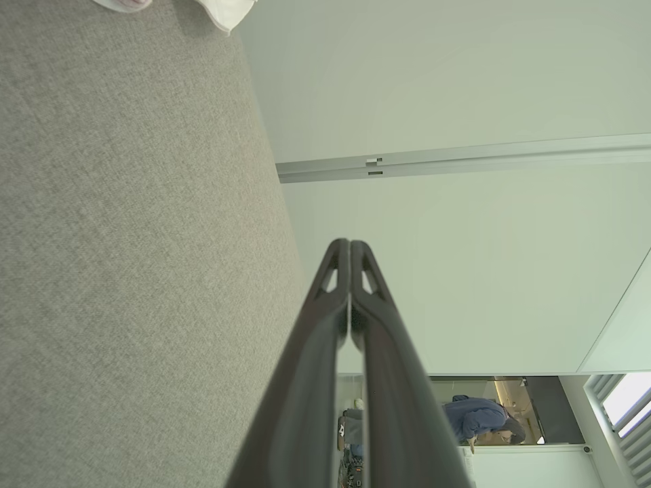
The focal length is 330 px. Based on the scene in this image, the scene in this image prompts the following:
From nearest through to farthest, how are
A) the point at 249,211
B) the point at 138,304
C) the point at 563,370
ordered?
the point at 138,304 → the point at 249,211 → the point at 563,370

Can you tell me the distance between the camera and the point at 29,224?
122mm

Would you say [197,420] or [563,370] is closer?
[197,420]

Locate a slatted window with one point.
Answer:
(639, 400)

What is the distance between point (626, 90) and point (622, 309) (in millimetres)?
720

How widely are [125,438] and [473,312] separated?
1.043 metres

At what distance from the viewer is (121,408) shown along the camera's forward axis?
0.164 meters

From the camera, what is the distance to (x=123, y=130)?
0.533ft

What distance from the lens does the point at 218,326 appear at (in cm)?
24.7

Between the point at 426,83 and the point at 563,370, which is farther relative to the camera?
the point at 563,370

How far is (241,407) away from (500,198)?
715mm

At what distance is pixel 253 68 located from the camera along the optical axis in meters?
0.616

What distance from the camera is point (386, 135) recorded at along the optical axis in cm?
67.5

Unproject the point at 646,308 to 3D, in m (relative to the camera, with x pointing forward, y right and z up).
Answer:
(0.950, 0.983, -0.200)

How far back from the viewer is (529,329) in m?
1.058

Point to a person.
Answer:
(477,421)

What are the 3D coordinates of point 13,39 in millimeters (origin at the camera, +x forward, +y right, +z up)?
(113, -112, 73)

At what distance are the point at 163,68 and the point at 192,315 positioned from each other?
15.2cm

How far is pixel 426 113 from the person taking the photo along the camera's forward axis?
0.638m
